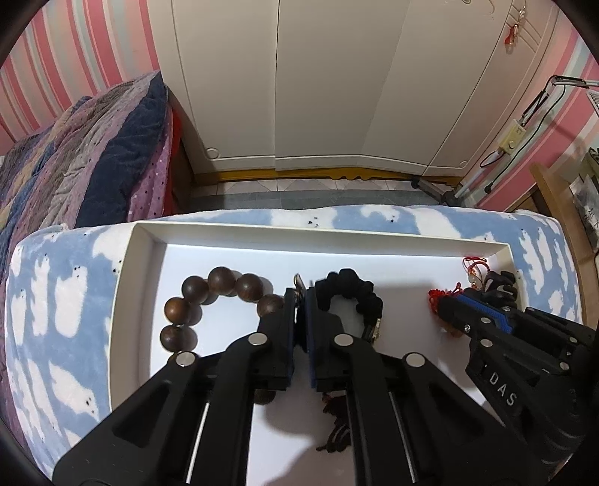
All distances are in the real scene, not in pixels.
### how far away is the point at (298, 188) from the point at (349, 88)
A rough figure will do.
Estimated: 57 cm.

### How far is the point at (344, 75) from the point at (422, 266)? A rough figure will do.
~77 cm

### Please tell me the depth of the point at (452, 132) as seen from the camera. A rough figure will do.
85 cm from the camera.

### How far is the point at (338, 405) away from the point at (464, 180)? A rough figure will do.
approx 157 cm

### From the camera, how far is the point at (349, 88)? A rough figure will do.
Roughly 70 cm from the viewpoint.

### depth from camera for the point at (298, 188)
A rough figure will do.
115 cm, roughly.

